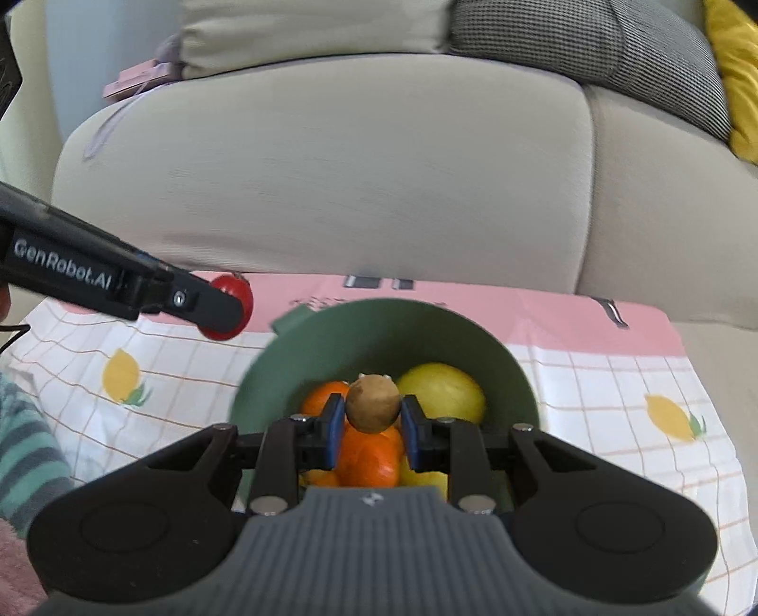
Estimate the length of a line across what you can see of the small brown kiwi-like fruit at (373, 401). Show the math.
True span ≈ 2.4 cm
Edges: (370, 433), (376, 374)
Span in pixels = √((376 - 370)² + (433 - 374)²) = 59 px
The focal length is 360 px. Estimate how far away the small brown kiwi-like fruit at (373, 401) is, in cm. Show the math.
Distance = focal length · true span / span in pixels = 360 · 2.4 / 59 = 14.6 cm
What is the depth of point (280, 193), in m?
0.411
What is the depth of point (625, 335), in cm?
33.2
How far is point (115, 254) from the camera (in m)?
0.073
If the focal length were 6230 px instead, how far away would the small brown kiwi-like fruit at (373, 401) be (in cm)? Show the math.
Distance = focal length · true span / span in pixels = 6230 · 2.4 / 59 = 253.4 cm
